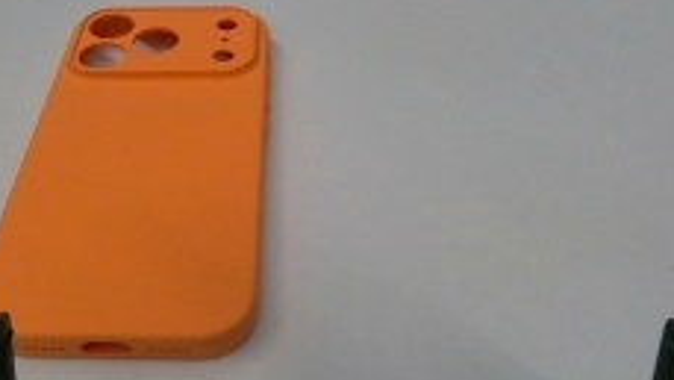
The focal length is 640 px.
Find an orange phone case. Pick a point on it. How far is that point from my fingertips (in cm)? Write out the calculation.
Where the fingertips would meet: pixel (315, 323), depth ≈ 11.2 cm
Orange phone case: pixel (133, 184), depth ≈ 19.0 cm
Ahead = object depth - fingertip depth = 19.0 - 11.2 = 7.8 cm
Right of the fingertips ≈ -4.8 cm
Down from the fingertips ≈ -3.7 cm
Total distance = sqrt(ahead^2 + right^2 + down^2) = sqrt(7.8^2 + (-4.8)^2 + (-3.7)^2) = 9.9 cm
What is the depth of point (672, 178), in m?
0.202
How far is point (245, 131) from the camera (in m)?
0.203
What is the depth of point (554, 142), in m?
0.214
